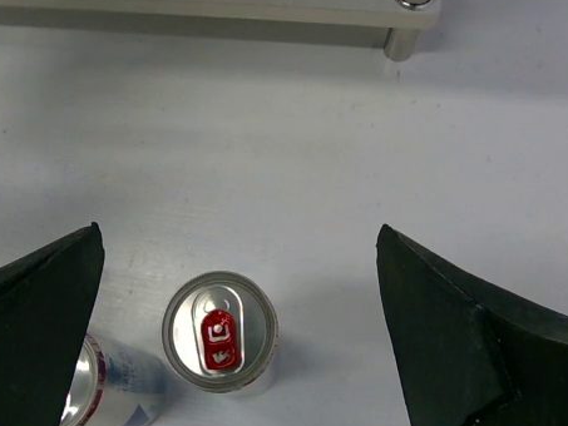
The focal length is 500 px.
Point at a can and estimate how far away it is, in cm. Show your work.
Position in the image: (221, 320)
Endpoints: (216, 392), (223, 272)
Apparent span = √((223 − 216)² + (392 − 272)²) = 120 px
Real span ≈ 5.1 cm
Depth = focal length × real span ÷ apparent span = 500 × 5.1 ÷ 120 = 21.2 cm
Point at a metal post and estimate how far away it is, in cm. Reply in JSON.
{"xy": [413, 0], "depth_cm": 37.1}
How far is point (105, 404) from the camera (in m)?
0.22
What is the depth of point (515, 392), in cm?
6.7
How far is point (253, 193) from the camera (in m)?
0.39
